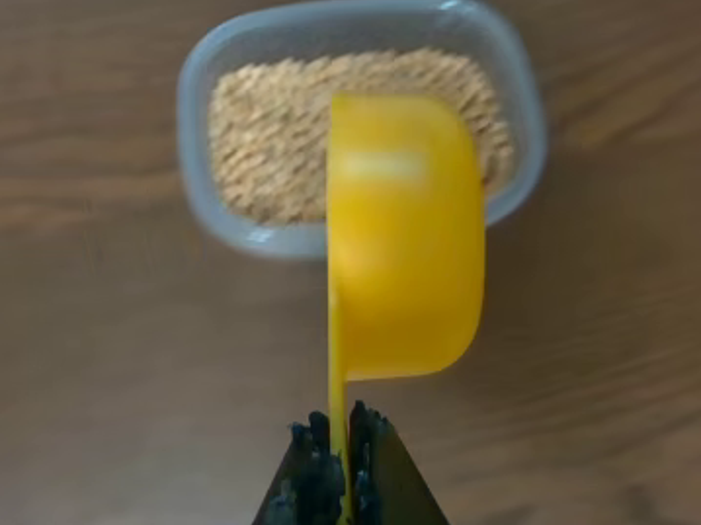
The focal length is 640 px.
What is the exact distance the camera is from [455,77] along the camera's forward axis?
32.1 centimetres

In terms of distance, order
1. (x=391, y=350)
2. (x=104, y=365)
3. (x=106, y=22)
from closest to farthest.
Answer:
(x=391, y=350)
(x=104, y=365)
(x=106, y=22)

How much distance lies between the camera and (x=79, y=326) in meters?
0.32

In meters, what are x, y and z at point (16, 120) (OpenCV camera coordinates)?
(-0.191, -0.082, 0.352)

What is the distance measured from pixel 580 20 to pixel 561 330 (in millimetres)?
196

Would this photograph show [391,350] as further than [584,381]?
No

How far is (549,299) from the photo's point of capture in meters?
0.34

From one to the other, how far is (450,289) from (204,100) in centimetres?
22.2

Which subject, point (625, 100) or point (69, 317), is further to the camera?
point (625, 100)

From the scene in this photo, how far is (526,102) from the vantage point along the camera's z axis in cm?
29.1

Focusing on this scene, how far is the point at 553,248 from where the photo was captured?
1.149 ft

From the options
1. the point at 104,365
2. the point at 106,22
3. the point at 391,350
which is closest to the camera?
the point at 391,350

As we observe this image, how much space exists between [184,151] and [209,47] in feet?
0.17

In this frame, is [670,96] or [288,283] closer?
[288,283]

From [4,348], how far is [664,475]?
1.111 feet

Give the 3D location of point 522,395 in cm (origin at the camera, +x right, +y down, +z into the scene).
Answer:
(8.7, 6.8, 32.8)

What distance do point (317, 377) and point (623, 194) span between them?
0.657 ft

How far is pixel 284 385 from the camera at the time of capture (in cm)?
32.1

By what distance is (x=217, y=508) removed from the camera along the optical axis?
30.4 centimetres

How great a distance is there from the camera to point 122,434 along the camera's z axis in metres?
0.31

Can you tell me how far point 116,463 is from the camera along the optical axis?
30.6cm

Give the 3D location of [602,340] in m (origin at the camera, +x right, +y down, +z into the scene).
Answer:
(0.132, 0.041, 0.338)

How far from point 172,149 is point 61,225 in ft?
0.24
